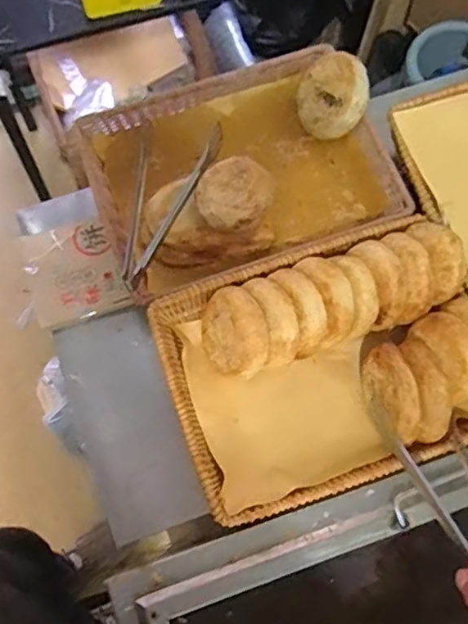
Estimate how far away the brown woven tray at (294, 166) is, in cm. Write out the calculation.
Endpoints: (100, 215), (371, 124)
Actual span: about 39.9 cm
Apparent span = sqrt((371 - 100)^2 + (215 - 124)^2) = 286 px
Focal length: about 590 px
Depth = focal length * actual span / apparent span = 590 * 39.9 / 286 = 82.3 cm
